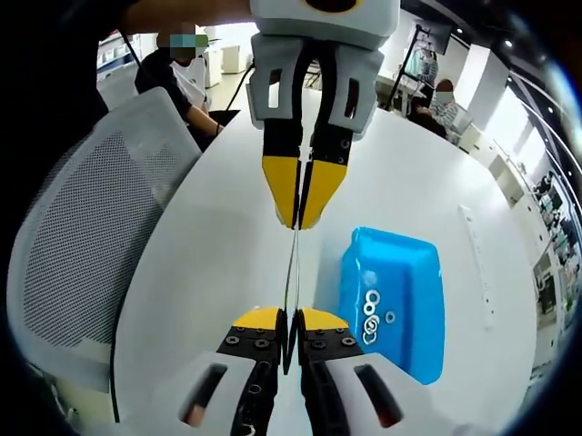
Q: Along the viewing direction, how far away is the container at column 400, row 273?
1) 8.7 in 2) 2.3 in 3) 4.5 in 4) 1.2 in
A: 1
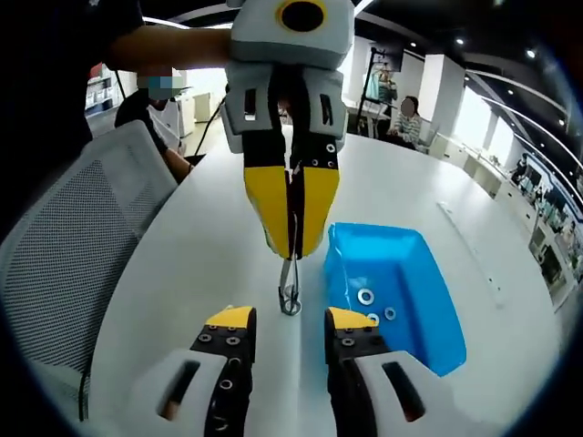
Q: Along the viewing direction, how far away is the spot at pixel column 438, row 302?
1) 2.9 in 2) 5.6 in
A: 2
